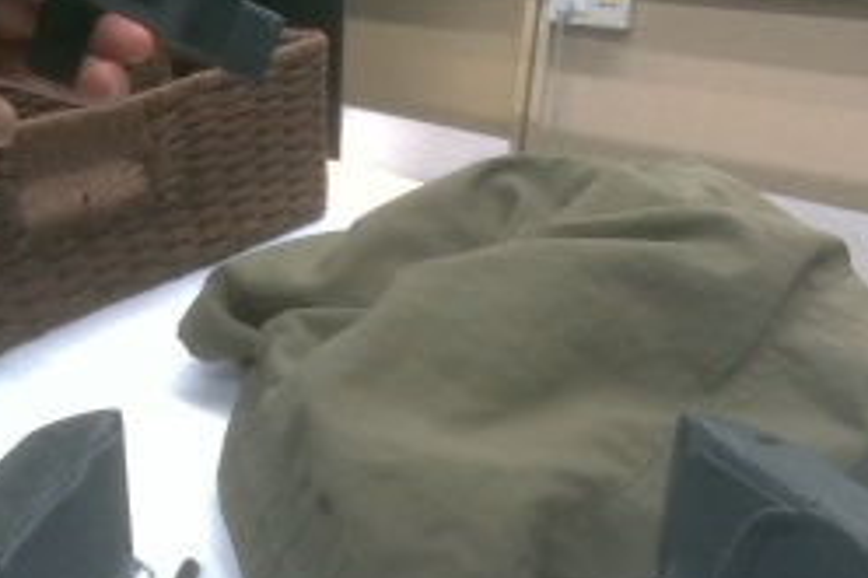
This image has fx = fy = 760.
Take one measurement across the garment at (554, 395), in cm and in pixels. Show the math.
True size ~ 21.0 cm
Opposite edges: (224, 520), (863, 280)
Apparent size = sqrt((863 - 224)**2 + (520 - 280)**2) = 683 px
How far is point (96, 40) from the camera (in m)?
0.251
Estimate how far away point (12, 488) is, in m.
0.077
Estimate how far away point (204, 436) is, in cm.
35.1
